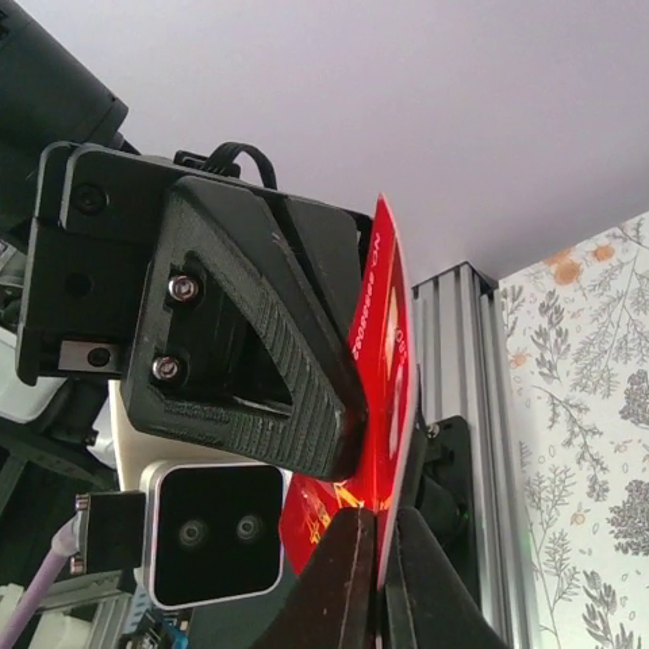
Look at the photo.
Specify the displacement of the fingertips to the red card @ x=390, y=365, resolved along the gripper's left-right, up-down and forward-back axes. Report lengths in millimetres.
Answer: 0 right, 27 up and 9 forward
